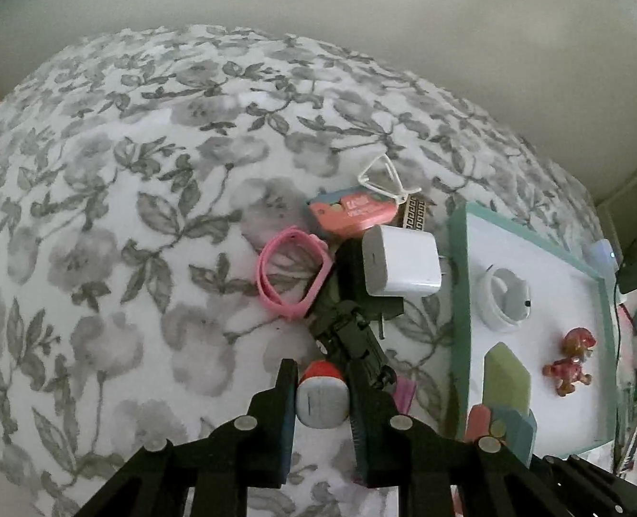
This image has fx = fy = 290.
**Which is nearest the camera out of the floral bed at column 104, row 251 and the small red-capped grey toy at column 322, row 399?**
It looks like the small red-capped grey toy is nearer.

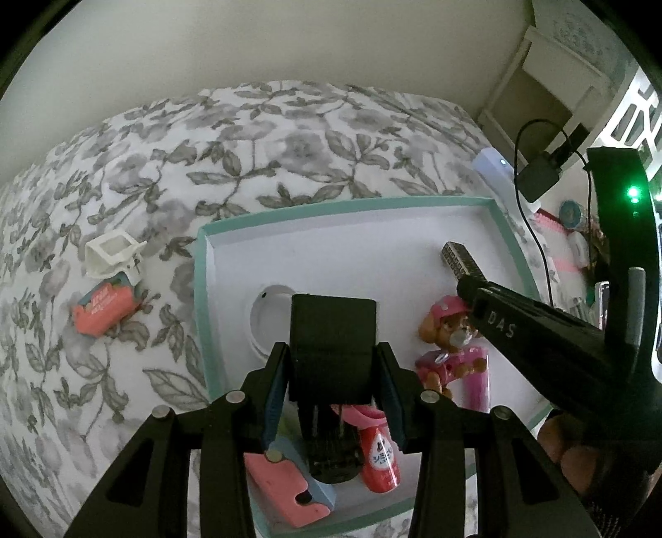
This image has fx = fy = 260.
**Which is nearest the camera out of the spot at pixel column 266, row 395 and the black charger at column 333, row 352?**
It looks like the spot at pixel column 266, row 395 is nearer.

